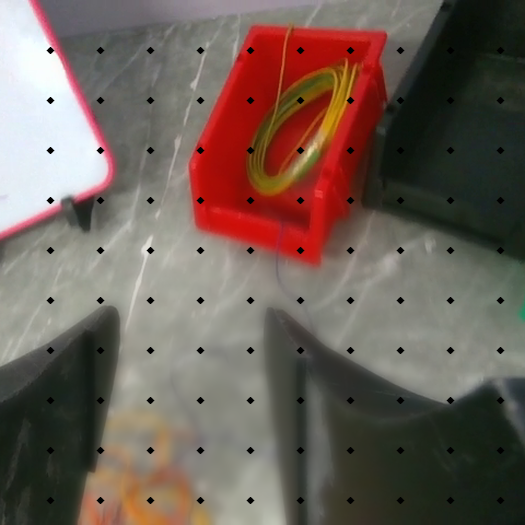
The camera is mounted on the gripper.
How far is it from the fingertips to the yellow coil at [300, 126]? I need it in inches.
14
